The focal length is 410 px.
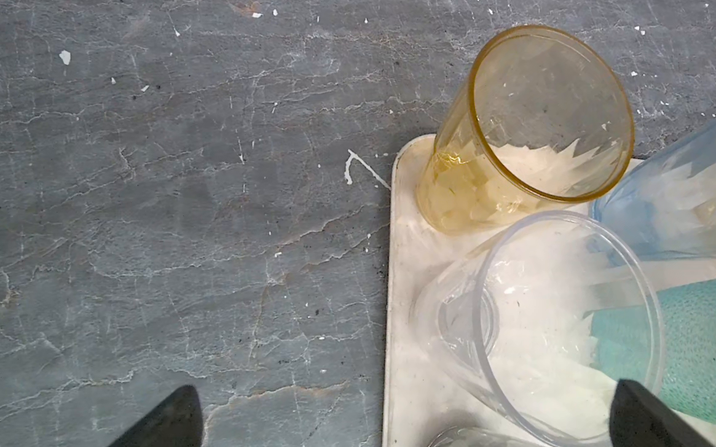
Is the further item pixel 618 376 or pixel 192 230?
pixel 192 230

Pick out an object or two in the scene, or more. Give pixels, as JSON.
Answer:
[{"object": "clear glass", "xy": [533, 325]}]

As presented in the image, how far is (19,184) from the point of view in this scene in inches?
11.11

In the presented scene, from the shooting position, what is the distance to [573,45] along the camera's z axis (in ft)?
0.604

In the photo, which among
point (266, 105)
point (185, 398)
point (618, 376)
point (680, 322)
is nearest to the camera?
point (185, 398)

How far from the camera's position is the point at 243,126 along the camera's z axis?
305 millimetres

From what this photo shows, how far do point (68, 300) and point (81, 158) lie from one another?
0.275ft

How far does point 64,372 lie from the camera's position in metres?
0.266

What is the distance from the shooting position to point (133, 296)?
0.908ft

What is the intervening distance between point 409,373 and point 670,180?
202 mm

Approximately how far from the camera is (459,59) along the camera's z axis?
1.107 feet

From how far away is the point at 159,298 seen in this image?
0.278m

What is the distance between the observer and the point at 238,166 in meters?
0.299

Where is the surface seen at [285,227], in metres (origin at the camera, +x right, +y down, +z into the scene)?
(-0.048, 0.001, 0.294)

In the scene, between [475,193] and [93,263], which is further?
[93,263]

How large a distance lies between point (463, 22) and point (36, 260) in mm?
346

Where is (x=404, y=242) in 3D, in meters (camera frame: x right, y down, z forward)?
(0.035, 0.011, 0.298)

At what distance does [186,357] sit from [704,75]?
513 millimetres
